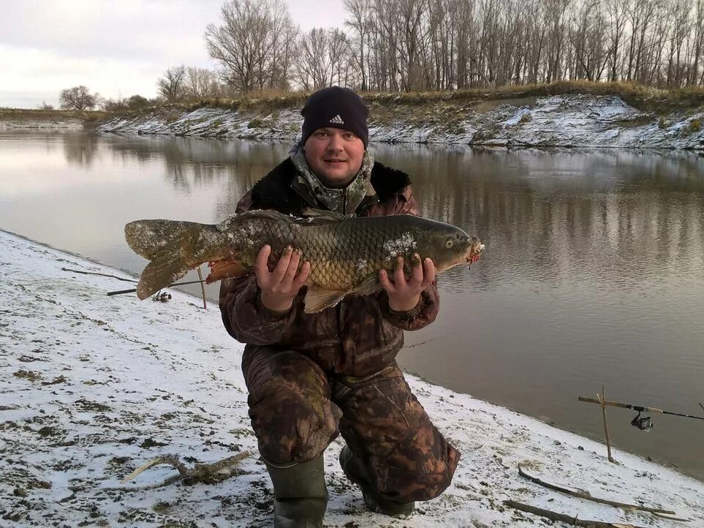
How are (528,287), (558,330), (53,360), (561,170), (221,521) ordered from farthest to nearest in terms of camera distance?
(561,170)
(528,287)
(558,330)
(53,360)
(221,521)

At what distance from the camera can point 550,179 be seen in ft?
54.8

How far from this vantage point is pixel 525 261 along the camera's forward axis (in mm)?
8331

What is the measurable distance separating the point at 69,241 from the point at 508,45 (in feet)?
154

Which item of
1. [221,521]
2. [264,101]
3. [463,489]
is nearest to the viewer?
[221,521]

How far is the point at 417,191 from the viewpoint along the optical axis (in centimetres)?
1431

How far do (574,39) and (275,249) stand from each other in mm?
52851

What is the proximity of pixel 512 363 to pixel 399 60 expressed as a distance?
53.2 metres

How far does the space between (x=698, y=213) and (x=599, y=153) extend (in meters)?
15.5

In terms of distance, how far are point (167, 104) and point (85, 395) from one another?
199 ft

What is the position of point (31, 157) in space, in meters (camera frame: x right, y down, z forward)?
(-13.13, -4.37, 24.82)

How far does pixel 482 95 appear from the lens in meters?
37.2

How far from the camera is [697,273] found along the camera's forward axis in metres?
7.55

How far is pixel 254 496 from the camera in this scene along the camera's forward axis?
242 centimetres

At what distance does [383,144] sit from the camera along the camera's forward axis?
3405 centimetres

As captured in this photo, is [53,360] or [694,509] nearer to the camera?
[694,509]

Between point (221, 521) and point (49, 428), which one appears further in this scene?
point (49, 428)

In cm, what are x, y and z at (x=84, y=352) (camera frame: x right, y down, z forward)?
(-180, 59, 405)

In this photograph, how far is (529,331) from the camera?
5829 mm

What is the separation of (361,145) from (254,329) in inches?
38.8

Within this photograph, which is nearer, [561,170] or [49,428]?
[49,428]

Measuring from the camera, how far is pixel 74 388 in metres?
3.35

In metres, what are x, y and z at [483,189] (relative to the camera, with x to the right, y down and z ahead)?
(3.34, -1.90, 14.85)
